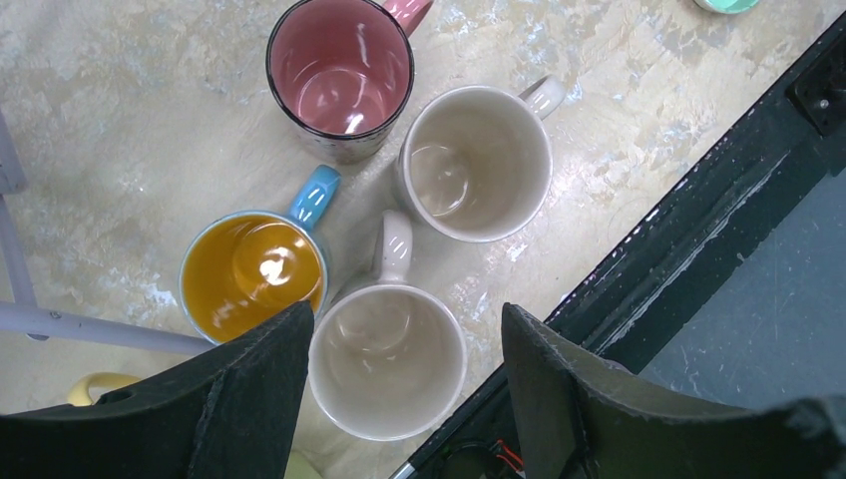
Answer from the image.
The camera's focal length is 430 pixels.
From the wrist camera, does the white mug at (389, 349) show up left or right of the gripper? Left, judging by the image.
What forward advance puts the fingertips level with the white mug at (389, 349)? Around 4 inches to go.
